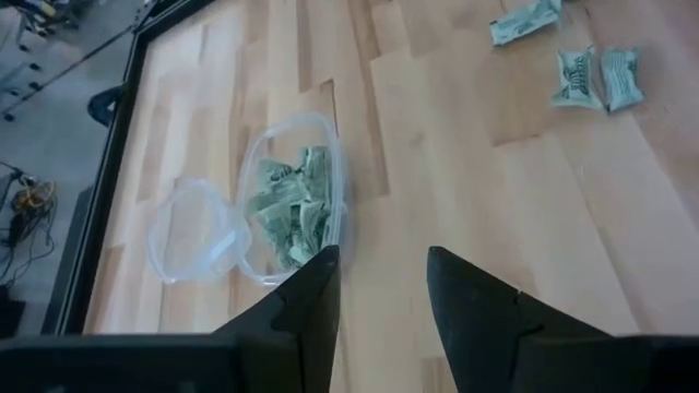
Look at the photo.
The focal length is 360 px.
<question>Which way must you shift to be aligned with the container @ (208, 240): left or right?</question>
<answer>I'm going with left.</answer>
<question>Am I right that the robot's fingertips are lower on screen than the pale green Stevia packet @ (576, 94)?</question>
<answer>Yes.</answer>
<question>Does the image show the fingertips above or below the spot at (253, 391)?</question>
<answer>The fingertips appear above the spot at (253, 391) in the image.</answer>
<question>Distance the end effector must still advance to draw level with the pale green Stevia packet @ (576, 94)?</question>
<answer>16.2 centimeters from the fingertips.</answer>
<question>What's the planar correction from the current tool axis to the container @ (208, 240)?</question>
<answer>The gripper should go 16.6 centimeters to the left and 11.4 centimeters down.</answer>
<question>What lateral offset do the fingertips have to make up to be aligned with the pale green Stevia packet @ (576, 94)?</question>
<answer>Around 14.7 centimeters to the right.</answer>
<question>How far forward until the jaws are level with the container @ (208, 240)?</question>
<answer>The container @ (208, 240) is 24.3 centimeters ahead.</answer>
